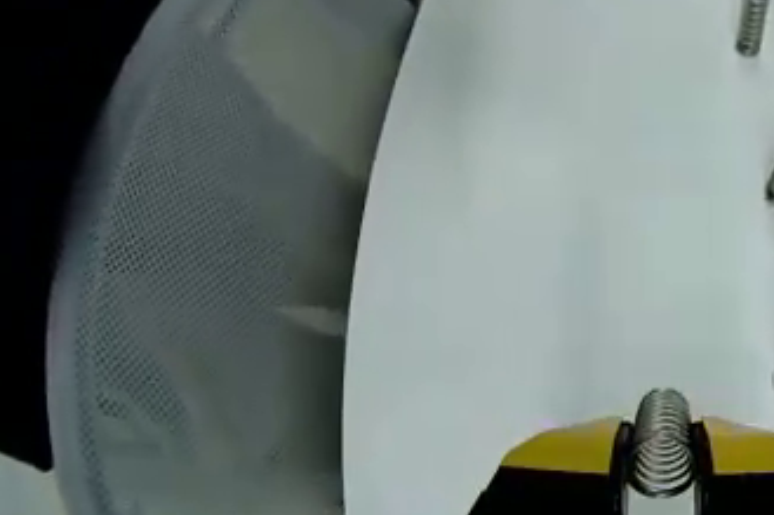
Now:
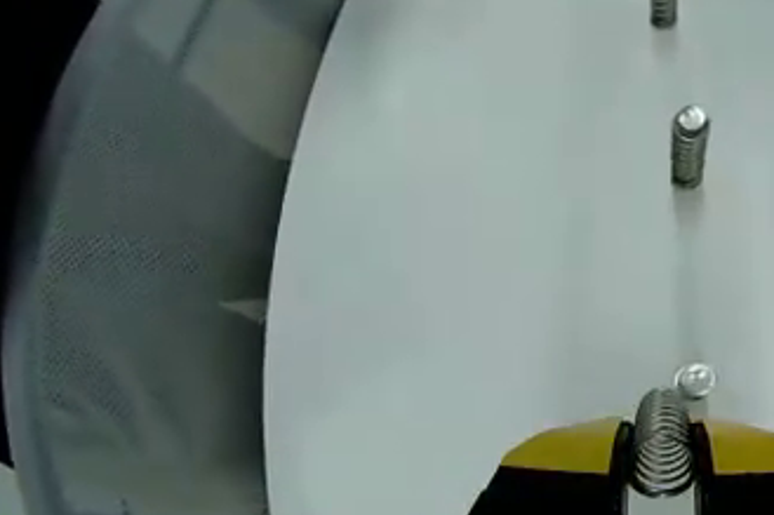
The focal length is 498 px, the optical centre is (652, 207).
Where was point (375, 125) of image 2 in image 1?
[462, 138]
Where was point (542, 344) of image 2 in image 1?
[647, 351]
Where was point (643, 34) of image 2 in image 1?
[722, 59]
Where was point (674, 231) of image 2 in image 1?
[767, 245]
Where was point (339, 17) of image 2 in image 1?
[416, 25]
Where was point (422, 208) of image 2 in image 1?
[519, 220]
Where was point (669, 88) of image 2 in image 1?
[754, 112]
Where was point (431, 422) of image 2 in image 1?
[533, 429]
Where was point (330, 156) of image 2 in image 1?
[413, 167]
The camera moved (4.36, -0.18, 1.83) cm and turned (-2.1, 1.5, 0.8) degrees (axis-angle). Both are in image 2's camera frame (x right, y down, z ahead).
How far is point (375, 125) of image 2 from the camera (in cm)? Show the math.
Same point in image 1: (462, 138)
Lens distortion: too large to triangulate
Depth by eye ≈ 27.1 cm
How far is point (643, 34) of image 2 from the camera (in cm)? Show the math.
Same point in image 1: (722, 59)
Lens distortion: too large to triangulate
Depth by eye ≈ 29.0 cm
